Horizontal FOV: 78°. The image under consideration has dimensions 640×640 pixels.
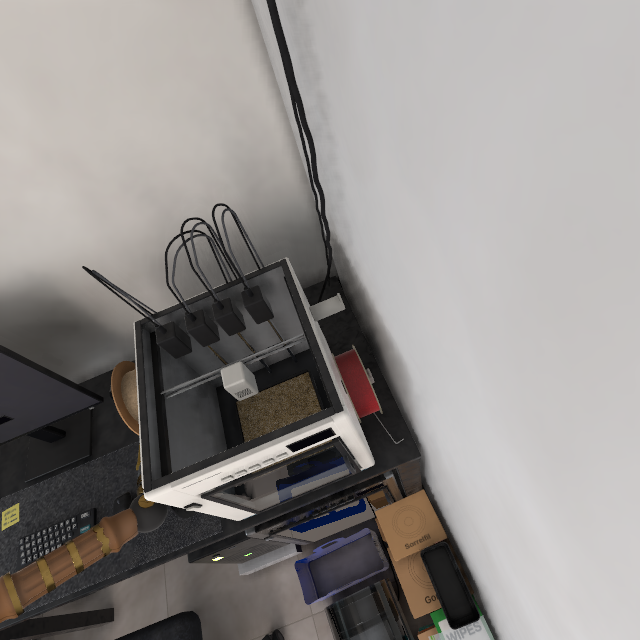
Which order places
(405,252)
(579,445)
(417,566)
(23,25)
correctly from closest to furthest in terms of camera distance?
(579,445) → (405,252) → (23,25) → (417,566)

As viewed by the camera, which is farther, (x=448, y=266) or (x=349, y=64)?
(x=349, y=64)

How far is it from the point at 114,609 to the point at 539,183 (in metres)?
2.272

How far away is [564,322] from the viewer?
18.9cm

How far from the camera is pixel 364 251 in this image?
0.677 metres

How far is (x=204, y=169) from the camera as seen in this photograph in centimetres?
100.1

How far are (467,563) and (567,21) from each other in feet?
4.554

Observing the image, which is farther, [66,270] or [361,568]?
[361,568]

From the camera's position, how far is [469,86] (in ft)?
0.610

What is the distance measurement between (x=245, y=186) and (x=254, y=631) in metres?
1.678

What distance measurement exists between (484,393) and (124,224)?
1021 mm

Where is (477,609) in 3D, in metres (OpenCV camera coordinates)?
(0.458, 0.842, 1.136)

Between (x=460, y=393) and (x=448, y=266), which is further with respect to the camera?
(x=460, y=393)

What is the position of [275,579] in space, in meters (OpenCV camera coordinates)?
(-0.186, 1.084, 1.632)

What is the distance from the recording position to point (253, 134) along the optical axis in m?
0.971

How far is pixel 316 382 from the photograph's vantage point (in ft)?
4.003

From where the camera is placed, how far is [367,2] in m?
0.257

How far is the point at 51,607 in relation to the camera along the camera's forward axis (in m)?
1.079

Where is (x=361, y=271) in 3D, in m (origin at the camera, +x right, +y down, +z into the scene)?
(0.087, -0.101, 0.818)

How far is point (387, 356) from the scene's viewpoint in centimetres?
99.4

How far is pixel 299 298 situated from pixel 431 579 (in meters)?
0.999

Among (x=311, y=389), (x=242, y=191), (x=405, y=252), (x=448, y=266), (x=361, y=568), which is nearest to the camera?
(x=448, y=266)

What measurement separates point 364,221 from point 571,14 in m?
0.451
